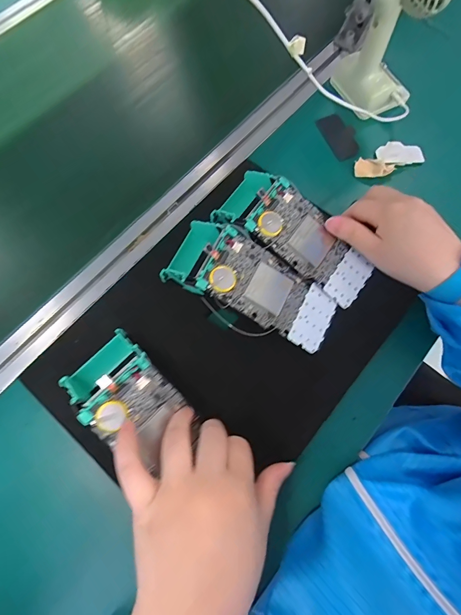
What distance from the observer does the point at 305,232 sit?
348 millimetres

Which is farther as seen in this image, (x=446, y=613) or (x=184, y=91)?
(x=184, y=91)

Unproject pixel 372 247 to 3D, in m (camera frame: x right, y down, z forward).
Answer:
(0.136, -0.057, 0.327)

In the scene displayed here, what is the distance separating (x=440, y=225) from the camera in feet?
1.021

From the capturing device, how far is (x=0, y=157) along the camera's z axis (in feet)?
1.847

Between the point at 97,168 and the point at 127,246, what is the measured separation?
293 mm

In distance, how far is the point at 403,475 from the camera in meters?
0.304

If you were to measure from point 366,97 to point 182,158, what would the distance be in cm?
30.9

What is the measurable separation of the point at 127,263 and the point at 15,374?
16.1cm

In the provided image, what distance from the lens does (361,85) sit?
0.422 metres

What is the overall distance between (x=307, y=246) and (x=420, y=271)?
0.344ft

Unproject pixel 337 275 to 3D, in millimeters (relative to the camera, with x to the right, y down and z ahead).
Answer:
(110, -33, 352)

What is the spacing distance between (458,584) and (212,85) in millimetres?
623

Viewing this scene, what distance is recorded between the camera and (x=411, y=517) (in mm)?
249

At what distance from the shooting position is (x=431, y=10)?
334 millimetres

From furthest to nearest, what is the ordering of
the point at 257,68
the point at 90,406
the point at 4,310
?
the point at 4,310 → the point at 257,68 → the point at 90,406

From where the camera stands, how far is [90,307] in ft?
1.180

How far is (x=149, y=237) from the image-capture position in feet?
1.303

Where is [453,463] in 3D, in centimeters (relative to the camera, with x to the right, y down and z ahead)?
(19.7, 13.8, 30.2)

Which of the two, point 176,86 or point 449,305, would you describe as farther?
point 176,86

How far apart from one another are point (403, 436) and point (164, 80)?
60.7 centimetres

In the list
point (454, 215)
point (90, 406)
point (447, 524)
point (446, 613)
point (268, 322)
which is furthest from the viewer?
point (454, 215)

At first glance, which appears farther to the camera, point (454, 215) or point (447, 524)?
point (454, 215)
